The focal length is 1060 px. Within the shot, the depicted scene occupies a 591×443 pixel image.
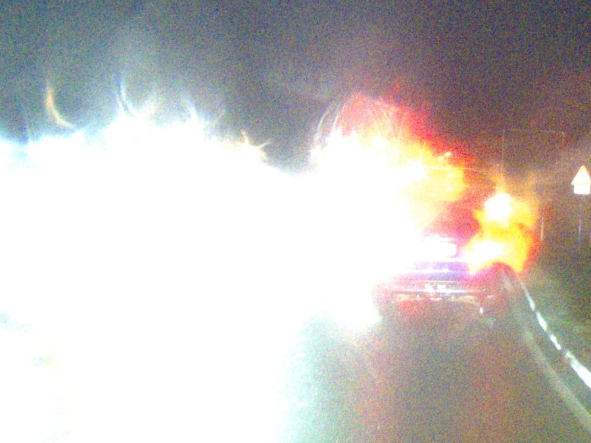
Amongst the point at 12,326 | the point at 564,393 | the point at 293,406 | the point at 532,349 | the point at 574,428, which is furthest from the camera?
the point at 12,326

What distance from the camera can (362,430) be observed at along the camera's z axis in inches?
288

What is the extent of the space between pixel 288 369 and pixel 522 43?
33742 mm

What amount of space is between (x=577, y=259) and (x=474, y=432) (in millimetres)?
35663

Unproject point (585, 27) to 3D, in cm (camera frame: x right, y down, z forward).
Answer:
(1142, -730, 4098)

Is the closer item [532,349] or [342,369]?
[342,369]

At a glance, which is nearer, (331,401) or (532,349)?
(331,401)

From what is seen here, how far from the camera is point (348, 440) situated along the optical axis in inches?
278

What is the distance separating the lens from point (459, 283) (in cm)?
1368

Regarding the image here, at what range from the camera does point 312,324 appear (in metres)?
14.1

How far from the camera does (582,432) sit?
24.2ft

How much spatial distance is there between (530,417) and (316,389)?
1.91 m

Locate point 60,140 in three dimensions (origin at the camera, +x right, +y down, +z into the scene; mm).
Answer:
(-3792, -1250, 17671)

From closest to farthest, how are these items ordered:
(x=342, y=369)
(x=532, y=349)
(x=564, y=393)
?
(x=564, y=393) < (x=342, y=369) < (x=532, y=349)

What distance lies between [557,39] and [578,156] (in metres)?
4.52

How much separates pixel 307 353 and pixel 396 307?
9.86 ft

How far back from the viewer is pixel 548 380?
30.9 feet

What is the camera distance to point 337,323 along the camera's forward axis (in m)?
14.0

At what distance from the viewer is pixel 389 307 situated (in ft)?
45.2

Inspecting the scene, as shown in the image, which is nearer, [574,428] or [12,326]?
[574,428]

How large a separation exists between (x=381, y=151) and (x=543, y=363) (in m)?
4.16

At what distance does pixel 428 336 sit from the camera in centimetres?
1351

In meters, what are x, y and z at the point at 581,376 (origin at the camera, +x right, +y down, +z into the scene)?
(2.59, 1.34, 9.45)
